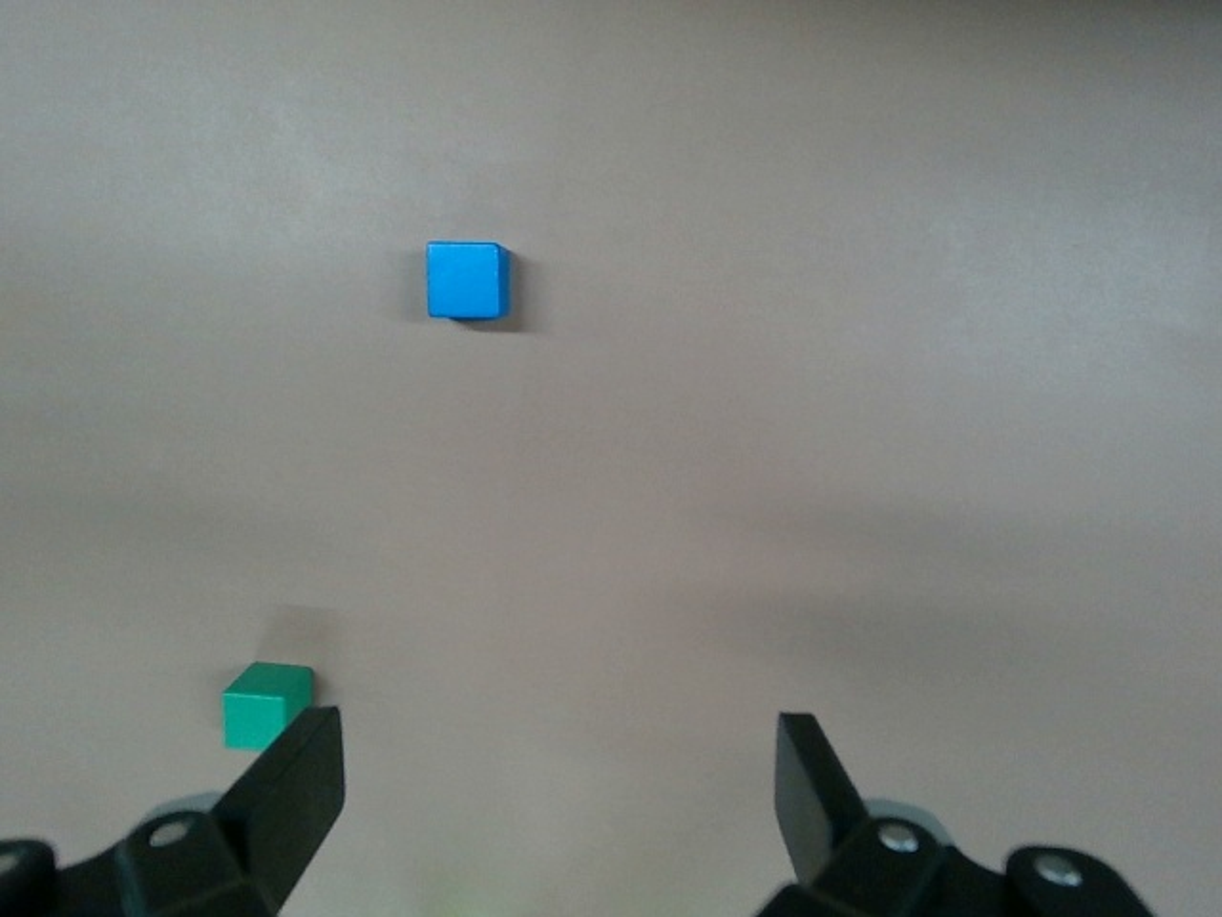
From where this photo was taken, how far away is the green cube at (270, 692)?
57.1 centimeters.

How far apart, point to point, are the green cube at (270, 692) and the blue block at (468, 272)?
35.9 centimeters.

Measure the width of the blue block at (468, 272) from the image.
5.4 centimeters.

